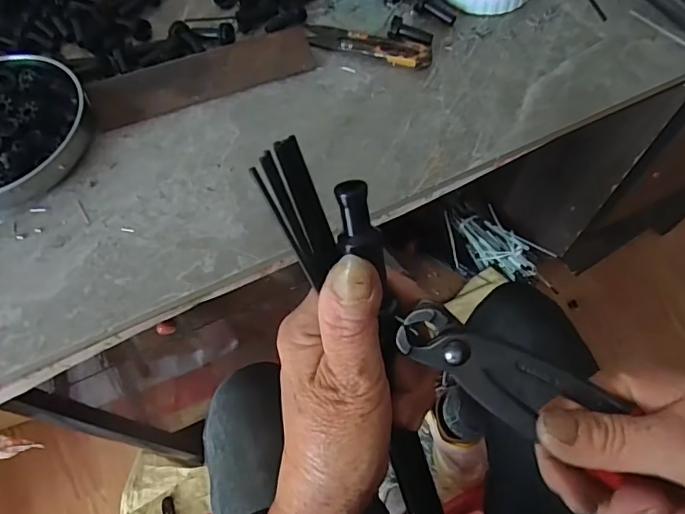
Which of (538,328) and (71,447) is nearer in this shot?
(538,328)

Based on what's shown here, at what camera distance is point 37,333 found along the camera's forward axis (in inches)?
13.22

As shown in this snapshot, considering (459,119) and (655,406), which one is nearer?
(655,406)

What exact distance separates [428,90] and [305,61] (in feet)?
0.35

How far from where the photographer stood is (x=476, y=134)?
0.39m

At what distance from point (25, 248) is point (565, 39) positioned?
46.9cm

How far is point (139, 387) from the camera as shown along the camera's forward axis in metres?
1.11

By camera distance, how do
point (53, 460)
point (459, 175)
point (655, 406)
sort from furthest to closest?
1. point (53, 460)
2. point (459, 175)
3. point (655, 406)

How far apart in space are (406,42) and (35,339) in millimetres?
367

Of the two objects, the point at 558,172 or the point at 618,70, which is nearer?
the point at 618,70

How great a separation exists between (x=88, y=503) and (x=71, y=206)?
35.57 inches

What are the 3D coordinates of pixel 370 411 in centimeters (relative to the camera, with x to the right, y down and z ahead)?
(1.2, 6.4, 20.8)

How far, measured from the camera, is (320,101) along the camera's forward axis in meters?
0.42

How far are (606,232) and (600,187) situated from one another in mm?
311

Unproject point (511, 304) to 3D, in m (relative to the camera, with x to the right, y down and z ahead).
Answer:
(0.185, 0.052, 0.551)

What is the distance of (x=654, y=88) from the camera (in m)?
0.41

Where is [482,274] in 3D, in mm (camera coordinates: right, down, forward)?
(327, 40, 1173)

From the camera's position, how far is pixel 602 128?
0.81 m

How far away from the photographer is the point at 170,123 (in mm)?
418

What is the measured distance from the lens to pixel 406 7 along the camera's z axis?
465 mm

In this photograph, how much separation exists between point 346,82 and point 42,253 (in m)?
0.27

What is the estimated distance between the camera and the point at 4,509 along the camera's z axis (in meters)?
1.05

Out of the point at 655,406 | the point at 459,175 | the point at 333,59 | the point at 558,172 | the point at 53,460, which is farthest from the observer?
the point at 53,460
